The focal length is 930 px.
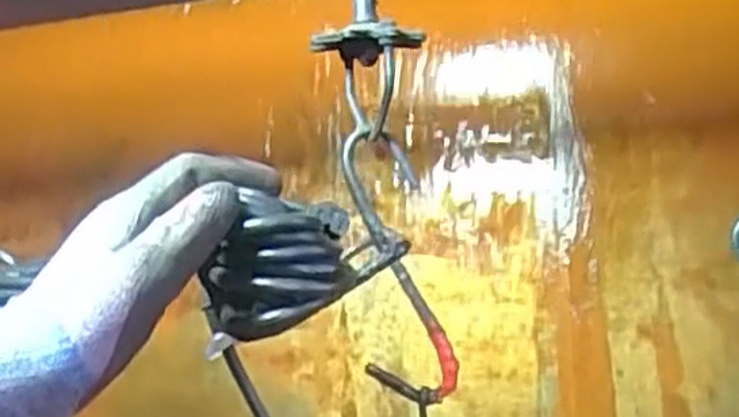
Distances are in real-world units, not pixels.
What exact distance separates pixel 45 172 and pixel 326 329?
55.0 centimetres

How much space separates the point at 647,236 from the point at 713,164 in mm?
137

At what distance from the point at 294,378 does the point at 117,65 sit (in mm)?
577

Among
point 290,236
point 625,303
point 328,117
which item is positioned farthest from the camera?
point 328,117

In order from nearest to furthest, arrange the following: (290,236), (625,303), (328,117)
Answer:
(290,236) → (625,303) → (328,117)

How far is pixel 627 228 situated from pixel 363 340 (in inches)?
16.14

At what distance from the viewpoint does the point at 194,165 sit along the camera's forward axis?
0.462 metres

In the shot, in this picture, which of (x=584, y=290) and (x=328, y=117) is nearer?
(x=584, y=290)

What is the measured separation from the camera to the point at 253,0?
1.452 m

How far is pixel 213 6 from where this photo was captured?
57.97 inches

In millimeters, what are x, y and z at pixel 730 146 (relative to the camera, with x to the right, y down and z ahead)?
(500, -86, 1288)

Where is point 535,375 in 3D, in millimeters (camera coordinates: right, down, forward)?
(229, 230, 1303)

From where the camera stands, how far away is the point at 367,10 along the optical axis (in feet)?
2.037

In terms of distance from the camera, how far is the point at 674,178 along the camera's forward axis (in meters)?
1.266

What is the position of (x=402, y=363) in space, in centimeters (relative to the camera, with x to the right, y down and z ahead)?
(4.8, 22.3, 136.2)

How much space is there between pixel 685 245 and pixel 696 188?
8.0cm

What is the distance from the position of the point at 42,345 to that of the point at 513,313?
3.195 ft

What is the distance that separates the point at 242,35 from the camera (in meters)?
1.458

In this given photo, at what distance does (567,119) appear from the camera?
1.313 meters

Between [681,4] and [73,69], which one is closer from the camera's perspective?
[681,4]

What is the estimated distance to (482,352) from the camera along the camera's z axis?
1.324m

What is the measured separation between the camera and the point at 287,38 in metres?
1.454
